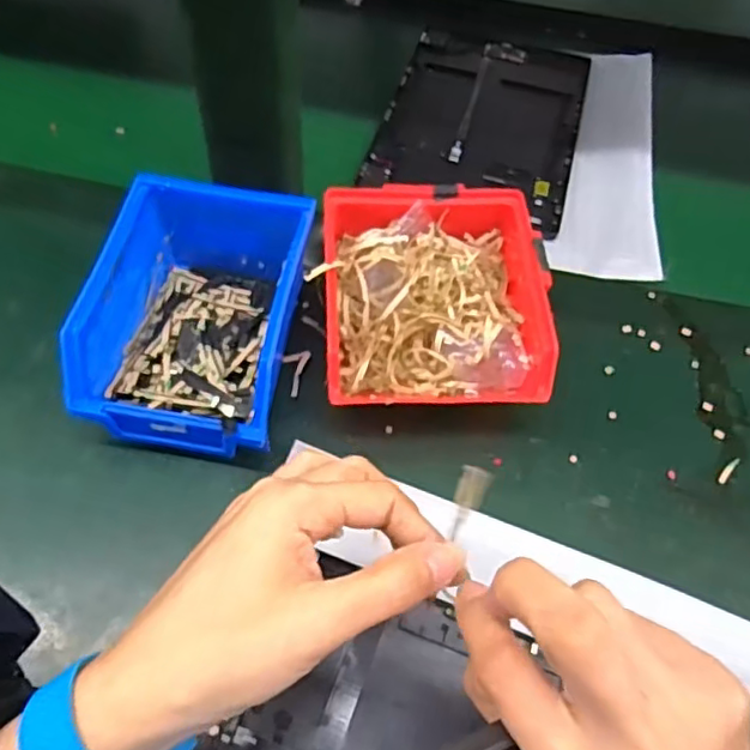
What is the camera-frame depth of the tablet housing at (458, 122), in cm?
57.6
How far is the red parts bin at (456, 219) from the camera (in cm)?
41.2
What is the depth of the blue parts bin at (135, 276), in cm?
40.5
